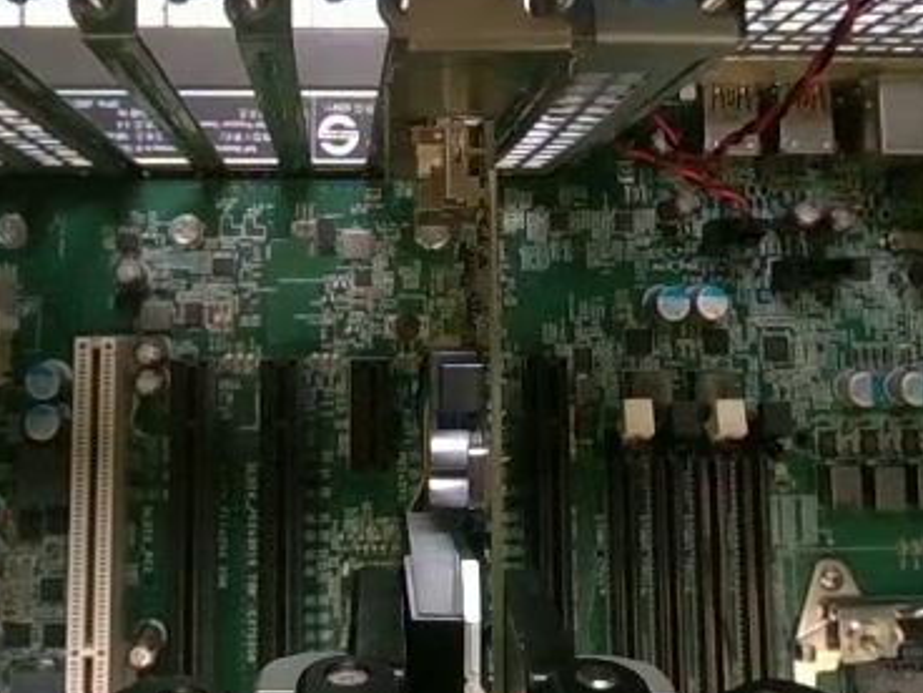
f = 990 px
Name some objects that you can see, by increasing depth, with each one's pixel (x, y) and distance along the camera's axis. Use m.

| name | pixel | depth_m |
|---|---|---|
| black memory slot | [191, 465] | 0.218 |
| blue silver capacitor | [43, 380] | 0.218 |
| black memory slot | [625, 498] | 0.221 |
| black memory slot | [279, 382] | 0.222 |
| black memory slot | [545, 385] | 0.223 |

